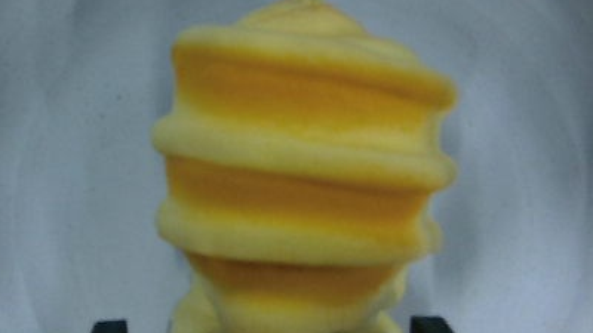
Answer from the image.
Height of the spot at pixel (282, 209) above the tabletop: 0.052 m
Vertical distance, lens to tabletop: 0.172 m
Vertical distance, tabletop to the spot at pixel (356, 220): 0.050 m
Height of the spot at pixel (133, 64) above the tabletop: 0.000 m
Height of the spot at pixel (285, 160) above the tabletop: 0.051 m
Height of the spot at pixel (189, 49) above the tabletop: 0.041 m
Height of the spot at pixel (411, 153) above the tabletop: 0.044 m
